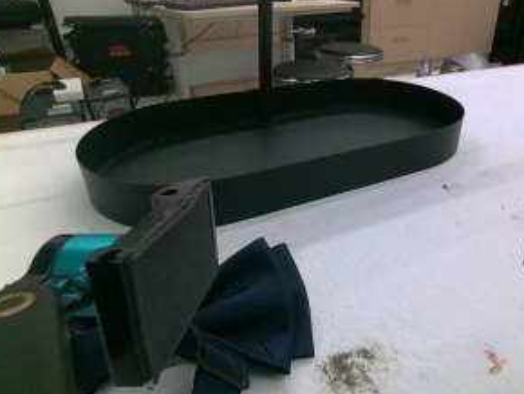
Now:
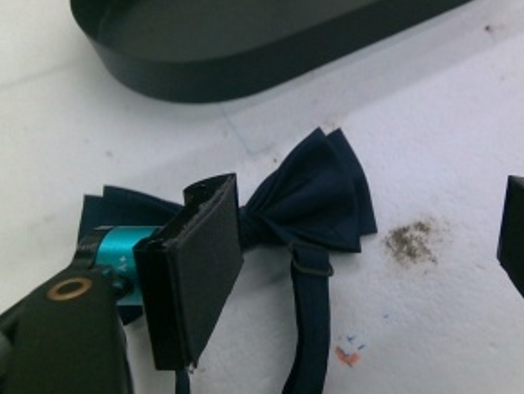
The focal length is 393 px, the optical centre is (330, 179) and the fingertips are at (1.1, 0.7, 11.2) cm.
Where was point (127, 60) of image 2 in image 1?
[112, 185]
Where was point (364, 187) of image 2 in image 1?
[304, 304]
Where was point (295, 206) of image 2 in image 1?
[224, 313]
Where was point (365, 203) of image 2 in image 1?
[304, 322]
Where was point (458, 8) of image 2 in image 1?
[418, 172]
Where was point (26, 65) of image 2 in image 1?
[18, 195]
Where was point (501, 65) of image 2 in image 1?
[457, 214]
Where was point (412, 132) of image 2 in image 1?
[366, 264]
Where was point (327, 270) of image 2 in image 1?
[242, 382]
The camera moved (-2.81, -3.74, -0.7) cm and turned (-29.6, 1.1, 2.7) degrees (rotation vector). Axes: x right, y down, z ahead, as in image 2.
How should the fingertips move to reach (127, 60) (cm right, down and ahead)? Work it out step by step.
In image 1: (112, 185)
Lens distortion: small
With the camera's turn undone = (112, 185) rotated by (29.6, -1.1, -2.7) degrees = (67, -25)
Shift in y = -25 − 60 = -85 px
Pixels from centre = -25 − 179 = -204 px
Depth = (focal length × move down − pixels from centre × move ahead) ÷ shift = (393 × (-3.74) − (-204) × (-0.7)) ÷ (-85) = (-1469.82 − 142.8) ÷ (-85) = -1612.62 ÷ (-85) = 19.0 cm
Right of the camera ≈ -10.0 cm
Down from the camera ≈ -5.8 cm
From the fingertips = (right, down, depth) − fingertips = (-10.0, -5.8, 19.0) − (1.1, 0.7, 11.2) = (-11.1, -6.5, 7.8) cm
Between the fingers? no
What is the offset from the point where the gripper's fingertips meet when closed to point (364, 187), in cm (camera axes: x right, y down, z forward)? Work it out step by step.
In image 1: (304, 304)
Lens distortion: small
With the camera's turn undone = (304, 304) rotated by (29.6, -1.1, -2.7) degrees = (298, 97)
Shift in y = 97 − 187 = -90 px
Pixels from centre = 97 − 179 = -82 px
Depth = (focal length × move down − pixels from centre × move ahead) ÷ shift = (393 × (-3.74) − (-82) × (-0.7)) ÷ (-90) = (-1469.82 − 57.4) ÷ (-90) = -1527.22 ÷ (-90) = 17.0 cm
Right of the camera = (x − centre x) × depth ÷ focal length = (364 − 330) × 17.0 ÷ 393 = 1.5 cm
Down from the camera = (y − centre y) × depth ÷ focal length = (187 − 179) × 17.0 ÷ 393 = 0.3 cm
From the fingertips = (right, down, depth) − fingertips = (1.5, 0.3, 17.0) − (1.1, 0.7, 11.2) = (0.4, -0.4, 5.8) cm
Between the fingers? no
